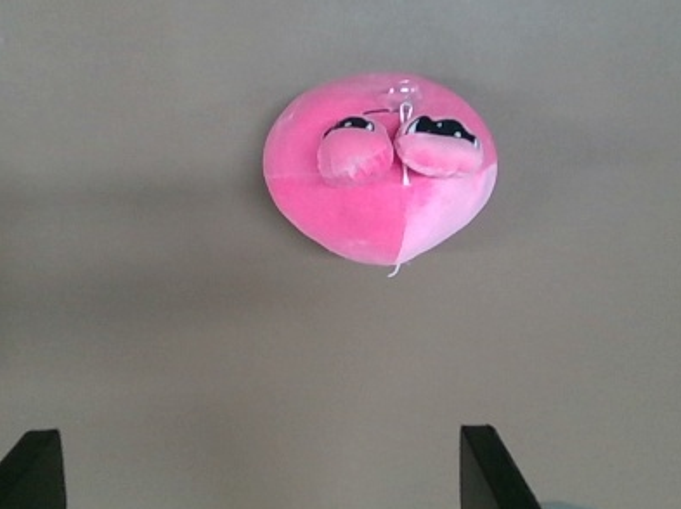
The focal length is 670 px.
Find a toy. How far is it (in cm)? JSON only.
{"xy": [378, 156], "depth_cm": 42.4}
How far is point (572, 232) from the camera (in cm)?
62.0
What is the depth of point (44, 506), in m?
0.14
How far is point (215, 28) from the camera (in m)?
0.60
